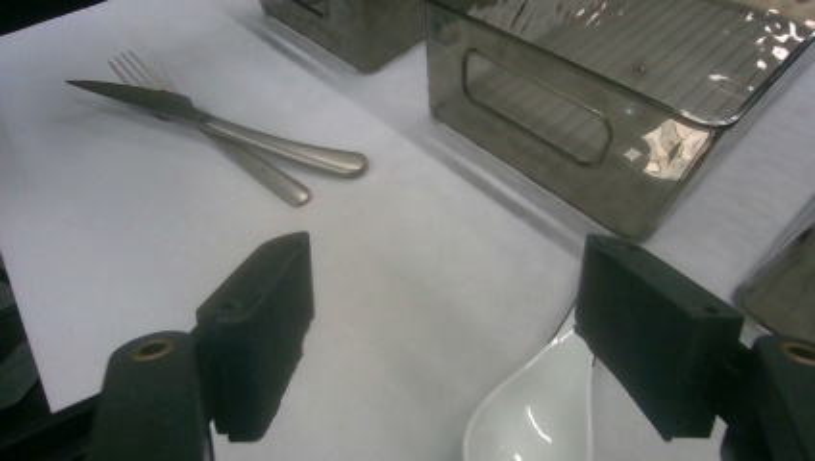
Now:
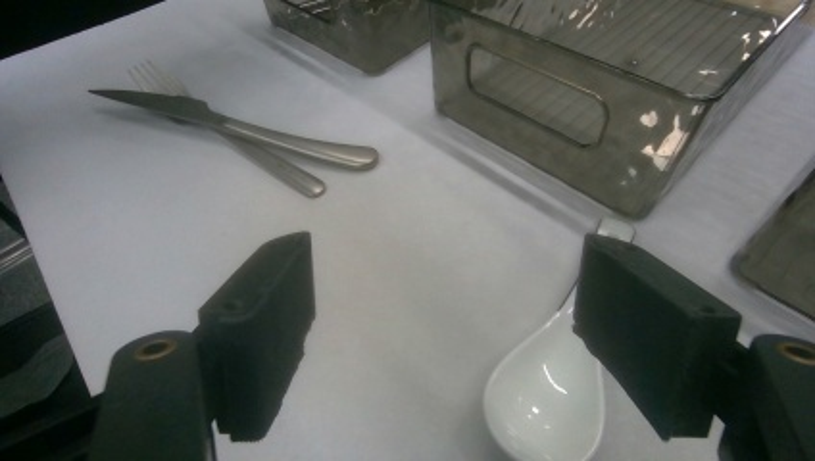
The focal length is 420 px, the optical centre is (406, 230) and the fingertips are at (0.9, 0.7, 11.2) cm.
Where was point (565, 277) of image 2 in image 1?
[559, 304]
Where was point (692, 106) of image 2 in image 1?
[703, 132]
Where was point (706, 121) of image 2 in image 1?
[717, 146]
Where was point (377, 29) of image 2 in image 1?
[372, 24]
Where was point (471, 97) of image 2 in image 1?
[467, 103]
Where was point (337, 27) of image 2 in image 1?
[330, 20]
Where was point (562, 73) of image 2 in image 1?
[561, 86]
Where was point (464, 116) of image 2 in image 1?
[459, 122]
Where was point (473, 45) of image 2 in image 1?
[470, 50]
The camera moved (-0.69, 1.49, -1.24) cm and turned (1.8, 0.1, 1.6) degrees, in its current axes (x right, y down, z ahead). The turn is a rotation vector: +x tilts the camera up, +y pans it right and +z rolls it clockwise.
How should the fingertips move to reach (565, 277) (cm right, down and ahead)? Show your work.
In image 1: (559, 304)
Lens distortion: small
Corrected for the turn = (559, 304) rotated by (-1.8, -0.1, -1.6) degrees = (561, 313)
Shift in y = 313 - 277 = 36 px
Pixels from centre = 313 - 230 = 83 px
Depth = (focal length * move down - pixels from centre * move ahead) / shift = (420 * 1.49 - 83 * (-1.24)) / 36 = (625.8 - (-102.92)) / 36 = 728.72 / 36 = 20.2 cm
Right of the camera = (x - centre x) * depth / focal length = (565 - 406) * 20.2 / 420 = 7.6 cm
Down from the camera = (y - centre y) * depth / focal length = (277 - 230) * 20.2 / 420 = 2.3 cm
From the fingertips = (right, down, depth) - fingertips = (7.6, 2.3, 20.2) - (0.9, 0.7, 11.2) = (6.7, 1.6, 9.0) cm
Would the fingertips close on that exact spot? no
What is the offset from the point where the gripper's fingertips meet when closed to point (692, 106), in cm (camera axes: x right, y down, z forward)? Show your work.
In image 1: (703, 132)
Lens distortion: small
Corrected for the turn = (703, 132) rotated by (-1.8, -0.1, -1.6) degrees = (697, 138)
Shift in y = 138 - 106 = 32 px
Pixels from centre = 138 - 230 = -92 px
Depth = (focal length * move down - pixels from centre * move ahead) / shift = (420 * 1.49 - (-92) * (-1.24)) / 32 = (625.8 - 114.08) / 32 = 511.72 / 32 = 16.0 cm
Right of the camera = (x - centre x) * depth / focal length = (692 - 406) * 16.0 / 420 = 10.9 cm
Down from the camera = (y - centre y) * depth / focal length = (106 - 230) * 16.0 / 420 = -4.7 cm
From the fingertips = (right, down, depth) - fingertips = (10.9, -4.7, 16.0) - (0.9, 0.7, 11.2) = (10.0, -5.4, 4.8) cm
Would the fingertips close on that exact spot? no
